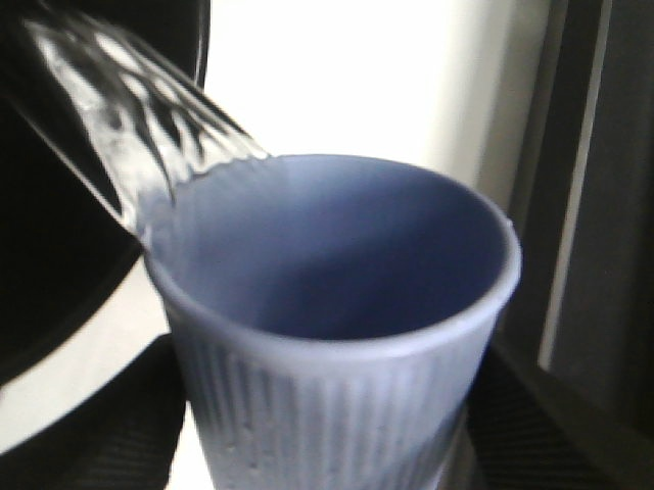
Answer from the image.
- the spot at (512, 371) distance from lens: 9.3 centimeters
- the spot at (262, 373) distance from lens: 8.1 centimeters
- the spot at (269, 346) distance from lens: 7.9 centimeters
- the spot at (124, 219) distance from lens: 11.7 centimeters
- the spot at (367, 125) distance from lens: 40.0 centimeters
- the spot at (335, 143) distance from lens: 39.8 centimeters
